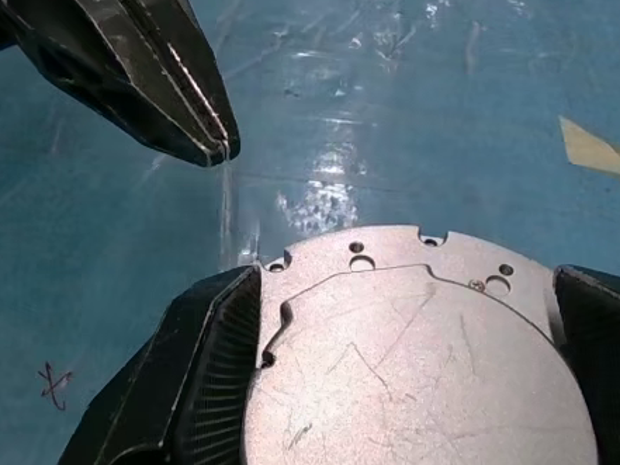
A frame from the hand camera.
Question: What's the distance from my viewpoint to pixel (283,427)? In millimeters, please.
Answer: 80 millimetres

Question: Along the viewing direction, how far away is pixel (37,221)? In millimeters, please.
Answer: 170 millimetres

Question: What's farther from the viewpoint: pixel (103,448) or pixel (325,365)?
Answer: pixel (325,365)

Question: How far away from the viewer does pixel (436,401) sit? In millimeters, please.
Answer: 81 millimetres

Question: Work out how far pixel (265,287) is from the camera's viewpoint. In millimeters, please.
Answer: 105 millimetres

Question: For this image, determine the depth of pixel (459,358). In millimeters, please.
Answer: 86 millimetres

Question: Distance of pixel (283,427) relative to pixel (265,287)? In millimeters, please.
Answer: 31 millimetres

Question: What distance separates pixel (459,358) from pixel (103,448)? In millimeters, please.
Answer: 52 millimetres

